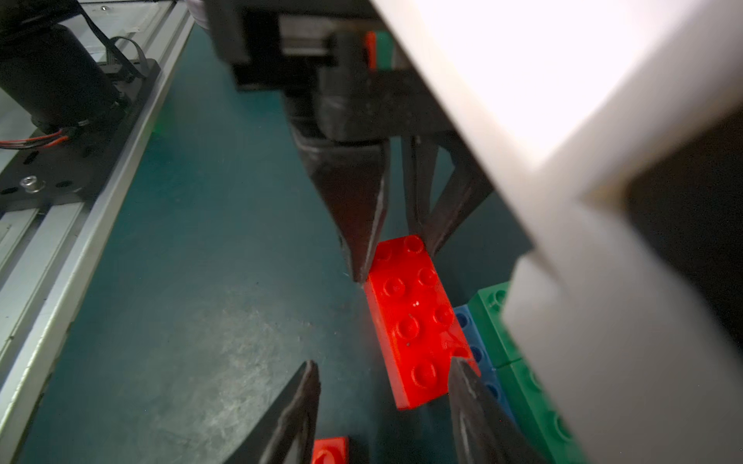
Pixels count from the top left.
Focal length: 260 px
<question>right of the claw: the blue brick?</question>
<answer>Yes.</answer>
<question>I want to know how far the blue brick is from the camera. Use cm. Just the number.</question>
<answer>12.9</answer>
